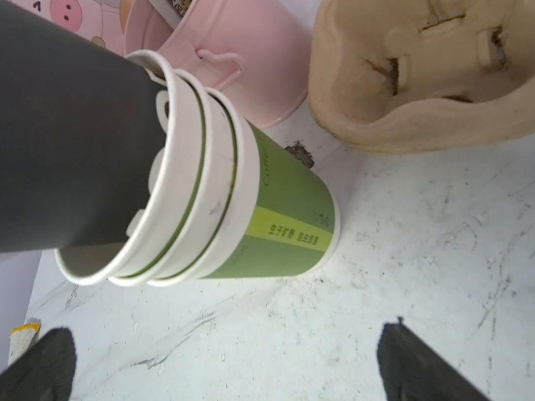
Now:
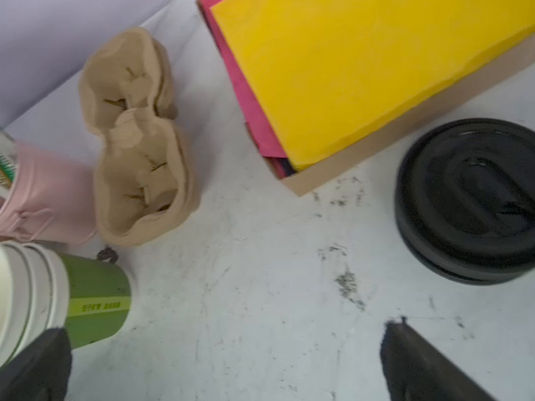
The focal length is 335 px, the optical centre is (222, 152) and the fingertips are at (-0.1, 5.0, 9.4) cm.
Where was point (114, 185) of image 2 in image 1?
[352, 37]
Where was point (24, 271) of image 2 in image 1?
[199, 126]
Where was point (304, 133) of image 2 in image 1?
out of view
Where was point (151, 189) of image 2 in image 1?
[413, 63]
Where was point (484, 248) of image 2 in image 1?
out of view
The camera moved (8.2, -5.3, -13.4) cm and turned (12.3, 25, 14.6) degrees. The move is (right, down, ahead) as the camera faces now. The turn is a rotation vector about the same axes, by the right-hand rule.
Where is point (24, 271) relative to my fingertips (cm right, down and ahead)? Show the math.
Same point in image 1: (199, 126)
Lens distortion: small, but non-square pixels can throw off triangulation
Estimated depth ≈ 23.2 cm
Right of the camera ≈ -13.7 cm
Down from the camera ≈ 7.8 cm
From the fingertips = (right, down, depth) − fingertips = (-13.7, 7.8, 23.2) − (-0.1, 5.0, 9.4) = (-13.6, 2.8, 13.8) cm
Between the fingers? no
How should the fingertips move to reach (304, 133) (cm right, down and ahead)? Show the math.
Same point in image 1: out of view, so can't triangulate
Estimated depth ≈ 26.2 cm
Right of the camera = (x − centre x) × depth / focal length = (304 − 222) × 26.2 / 335 = 6.4 cm
Down from the camera = (y − centre y) × depth / focal length = (133 − 152) × 26.2 / 335 = -1.5 cm
From the fingertips = (right, down, depth) − fingertips = (6.4, -1.5, 26.2) − (-0.1, 5.0, 9.4) = (6.5, -6.5, 16.8) cm
Between the fingers? no
